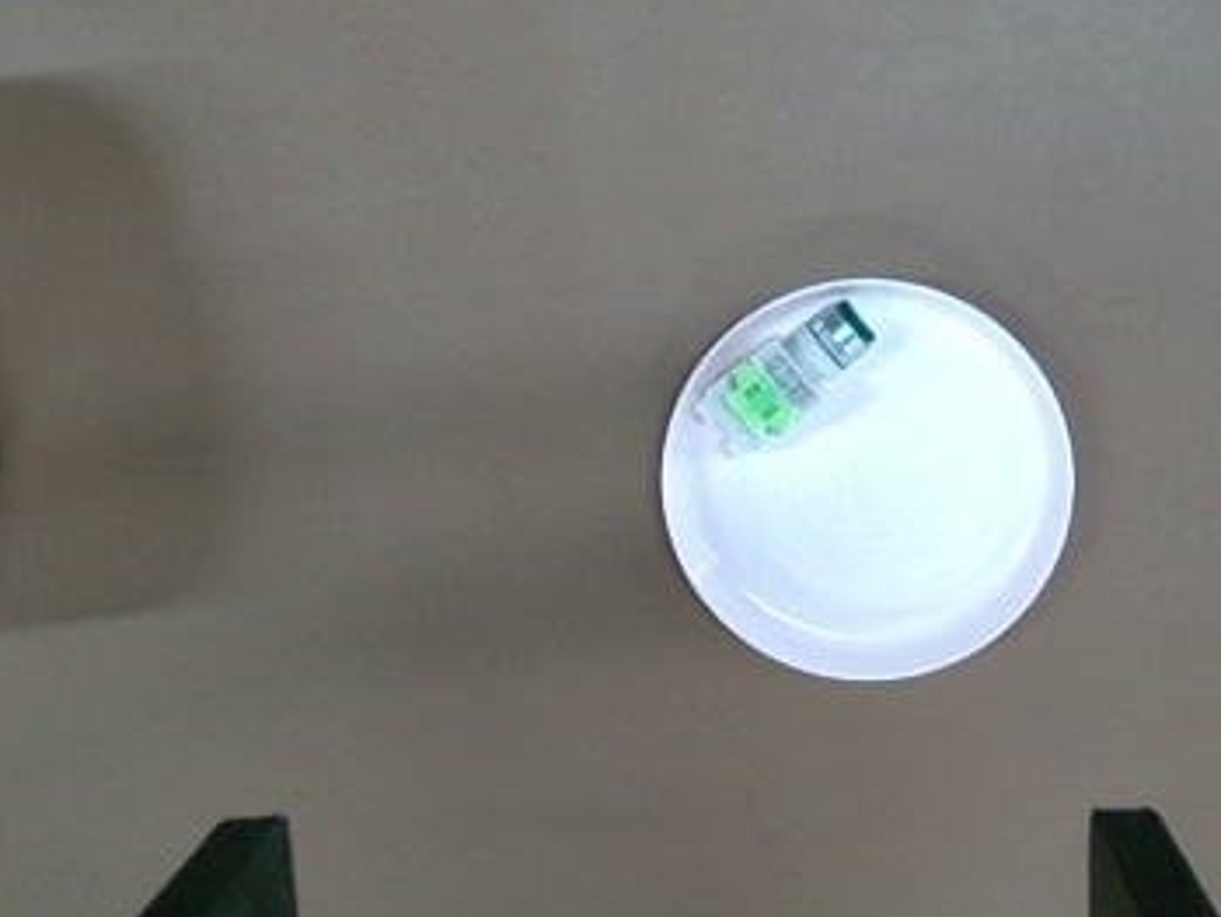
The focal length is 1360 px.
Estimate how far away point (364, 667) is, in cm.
65.0
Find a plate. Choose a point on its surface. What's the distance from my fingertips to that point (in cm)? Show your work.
Where the fingertips would meet: at (693, 838), depth ~ 16.4 cm
Plate: at (870, 549), depth ~ 62.5 cm
Ahead = object depth - fingertip depth = 62.5 - 16.4 = 46.1 cm
Right of the fingertips ~ 5.1 cm
Down from the fingertips ~ 3.4 cm
Total distance = sqrt(ahead**2 + right**2 + down**2) = sqrt(46.1**2 + 5.1**2 + 3.4**2) = 46.5 cm
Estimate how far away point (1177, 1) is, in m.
0.587
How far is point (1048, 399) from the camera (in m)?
0.600
